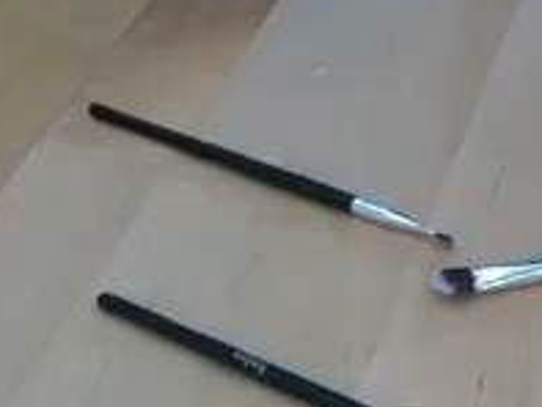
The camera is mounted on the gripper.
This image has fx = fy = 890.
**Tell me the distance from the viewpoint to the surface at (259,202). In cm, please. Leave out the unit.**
31.6

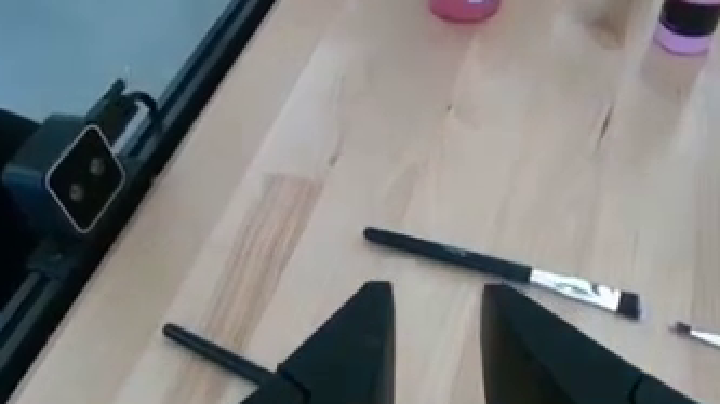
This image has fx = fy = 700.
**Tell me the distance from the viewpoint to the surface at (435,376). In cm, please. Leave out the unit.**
30.6

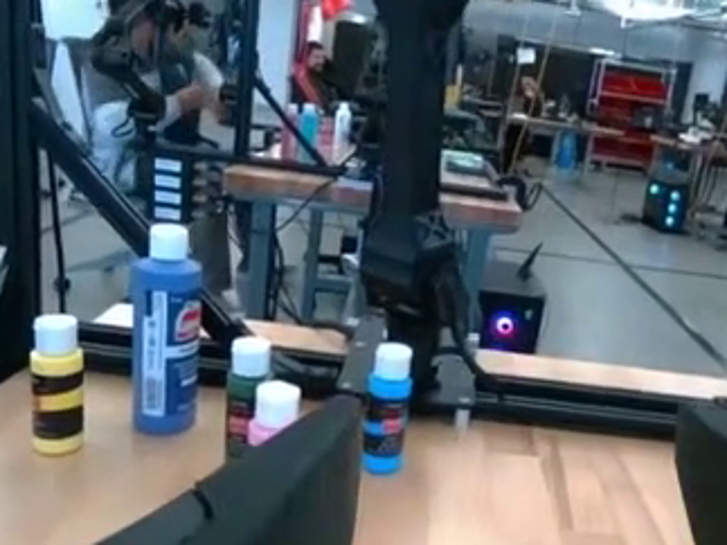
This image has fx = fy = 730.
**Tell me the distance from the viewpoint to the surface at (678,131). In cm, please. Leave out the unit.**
544.1

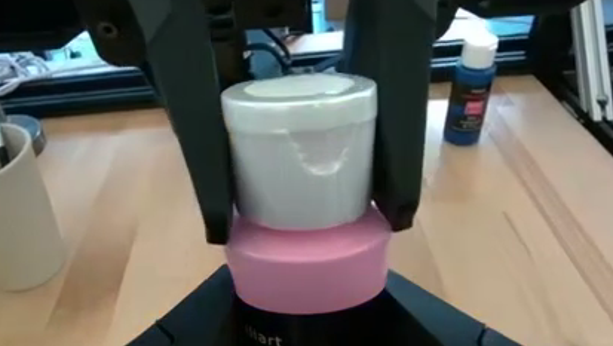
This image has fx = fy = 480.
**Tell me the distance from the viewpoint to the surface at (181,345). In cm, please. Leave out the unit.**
6.5

